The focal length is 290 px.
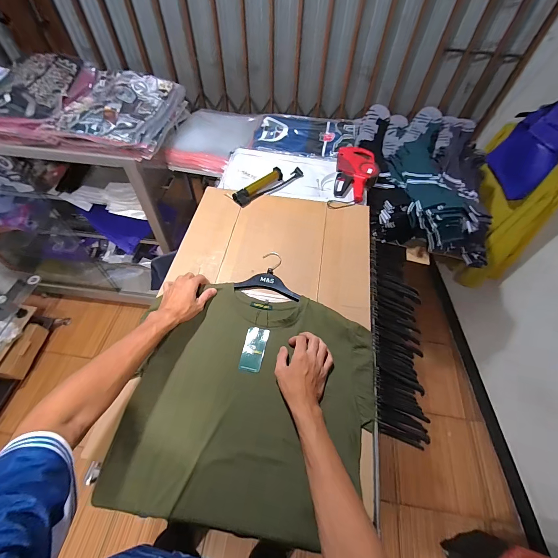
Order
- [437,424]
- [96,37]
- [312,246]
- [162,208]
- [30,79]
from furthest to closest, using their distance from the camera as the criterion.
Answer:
1. [96,37]
2. [437,424]
3. [162,208]
4. [30,79]
5. [312,246]

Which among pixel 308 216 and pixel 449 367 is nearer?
pixel 308 216

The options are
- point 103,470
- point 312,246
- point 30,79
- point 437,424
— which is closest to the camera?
point 103,470

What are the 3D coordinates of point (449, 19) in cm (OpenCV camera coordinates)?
(92.9, -140.9, 156.7)

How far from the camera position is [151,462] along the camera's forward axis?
506mm

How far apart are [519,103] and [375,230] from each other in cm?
144.4

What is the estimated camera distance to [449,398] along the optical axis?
5.236 feet

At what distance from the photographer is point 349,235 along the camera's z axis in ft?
2.621

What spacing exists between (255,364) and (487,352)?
65.94 inches

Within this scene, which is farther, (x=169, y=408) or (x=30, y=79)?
(x=30, y=79)

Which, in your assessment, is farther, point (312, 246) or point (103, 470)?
point (312, 246)

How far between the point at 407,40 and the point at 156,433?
7.302 feet

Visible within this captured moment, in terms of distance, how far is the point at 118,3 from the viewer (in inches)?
70.23

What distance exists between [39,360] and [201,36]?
2172 mm

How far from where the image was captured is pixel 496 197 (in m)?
1.329

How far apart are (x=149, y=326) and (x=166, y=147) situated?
89.5 cm

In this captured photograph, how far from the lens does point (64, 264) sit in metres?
1.723

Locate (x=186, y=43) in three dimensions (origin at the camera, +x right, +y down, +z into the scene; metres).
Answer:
(-0.595, -1.515, 1.850)

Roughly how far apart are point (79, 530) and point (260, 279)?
0.604 metres

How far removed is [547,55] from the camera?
4.786 feet

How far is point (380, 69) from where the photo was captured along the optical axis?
1.785 m

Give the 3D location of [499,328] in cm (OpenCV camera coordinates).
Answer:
(125.3, 28.3, 163.8)

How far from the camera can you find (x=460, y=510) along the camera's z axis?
4.420ft
